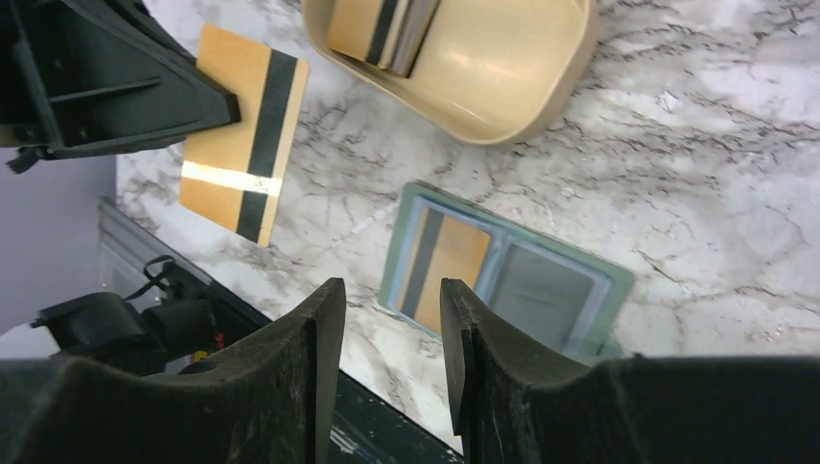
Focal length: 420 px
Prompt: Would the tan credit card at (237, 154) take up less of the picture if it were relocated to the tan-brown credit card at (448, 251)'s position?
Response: Yes

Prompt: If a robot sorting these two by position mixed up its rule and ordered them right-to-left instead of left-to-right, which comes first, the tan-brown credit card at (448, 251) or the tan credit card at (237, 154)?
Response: The tan-brown credit card

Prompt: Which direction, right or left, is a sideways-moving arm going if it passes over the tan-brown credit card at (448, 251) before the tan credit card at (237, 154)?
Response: Left

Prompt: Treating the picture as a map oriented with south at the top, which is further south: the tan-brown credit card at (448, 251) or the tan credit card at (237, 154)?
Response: The tan credit card

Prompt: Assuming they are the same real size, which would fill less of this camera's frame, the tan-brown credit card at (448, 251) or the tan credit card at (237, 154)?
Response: The tan-brown credit card

